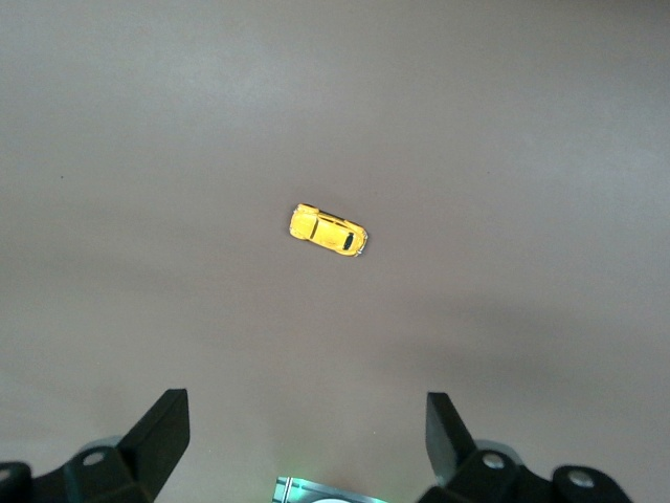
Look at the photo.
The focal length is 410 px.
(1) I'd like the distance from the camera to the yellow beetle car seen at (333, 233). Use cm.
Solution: About 55.4 cm.
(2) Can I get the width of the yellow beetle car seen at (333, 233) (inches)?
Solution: The yellow beetle car seen at (333, 233): about 1.7 in.
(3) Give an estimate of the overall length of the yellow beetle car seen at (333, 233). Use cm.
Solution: Best guess, 10.6 cm.
